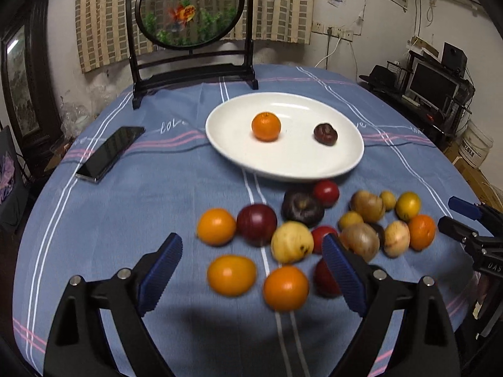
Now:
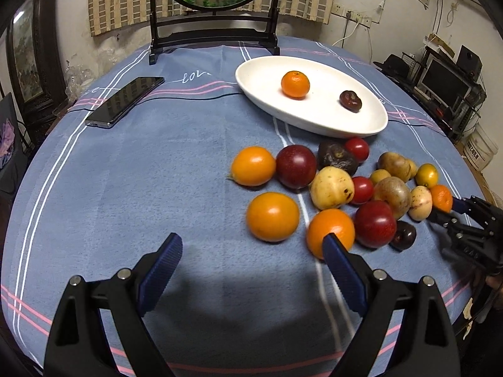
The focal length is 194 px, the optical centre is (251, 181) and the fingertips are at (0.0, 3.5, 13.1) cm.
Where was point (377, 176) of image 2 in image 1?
[345, 221]
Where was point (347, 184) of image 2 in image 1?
[304, 240]
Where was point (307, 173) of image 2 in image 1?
[265, 231]
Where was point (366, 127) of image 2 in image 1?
[338, 165]
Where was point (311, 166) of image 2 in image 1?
[269, 224]
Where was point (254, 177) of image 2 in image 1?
[217, 236]
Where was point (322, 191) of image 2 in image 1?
[278, 249]
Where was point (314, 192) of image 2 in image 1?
[273, 249]
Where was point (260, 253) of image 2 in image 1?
[222, 305]
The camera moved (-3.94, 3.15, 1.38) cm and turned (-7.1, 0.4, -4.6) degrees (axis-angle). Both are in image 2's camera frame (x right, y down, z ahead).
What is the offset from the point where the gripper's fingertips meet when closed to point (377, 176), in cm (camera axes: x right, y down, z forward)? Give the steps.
Match in image 1: (345, 221)
Lens distortion: too large to triangulate
Depth by eye ≈ 17.6 cm
Right of the camera ≈ 13.5 cm
Down from the camera ≈ -0.5 cm
Offset = (right, down, depth) − fingertips = (13.5, -0.5, 17.6) − (0.0, 3.5, 13.1) = (13.5, -4.0, 4.5) cm
Is that point where the fingertips would close? no
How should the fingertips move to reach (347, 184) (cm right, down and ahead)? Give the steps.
Match in image 1: (304, 240)
Lens distortion: too large to triangulate
Depth by eye ≈ 14.7 cm
Right of the camera ≈ 8.0 cm
Down from the camera ≈ 0.3 cm
Offset = (right, down, depth) − fingertips = (8.0, 0.3, 14.7) − (0.0, 3.5, 13.1) = (8.0, -3.2, 1.6) cm
Is that point where the fingertips would close? no
